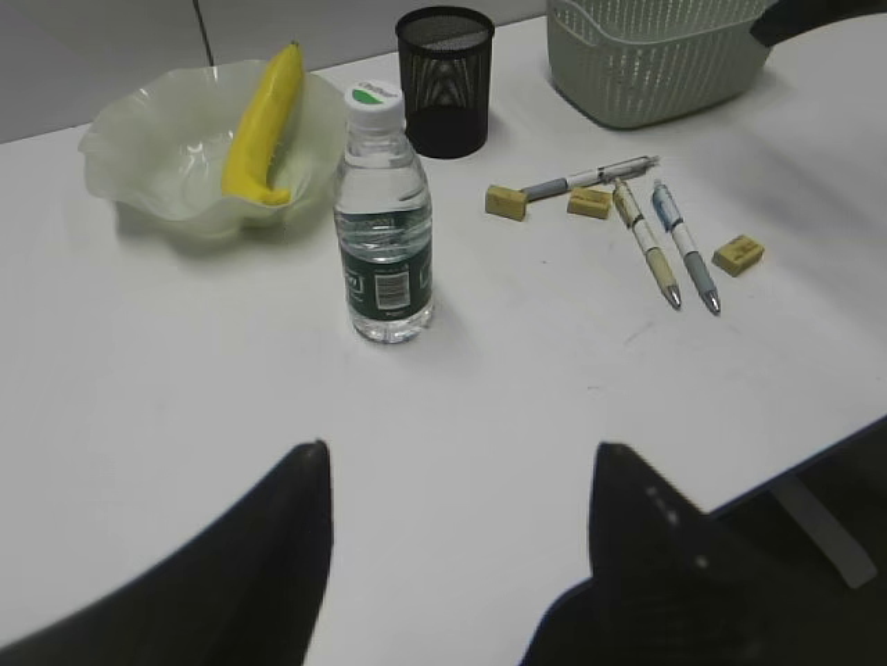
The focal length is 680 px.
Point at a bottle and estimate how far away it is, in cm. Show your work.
Position in the image: (385, 229)
Edges: (334, 212), (431, 212)
Span in the image = 431 - 334 = 97 px
Physical span ≈ 5.6 cm
Depth = focal length * physical span / span in the image = 680 * 5.6 / 97 = 39.3 cm
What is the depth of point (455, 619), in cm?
33.6
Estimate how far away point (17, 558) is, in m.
0.360
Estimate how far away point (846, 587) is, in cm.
108.7
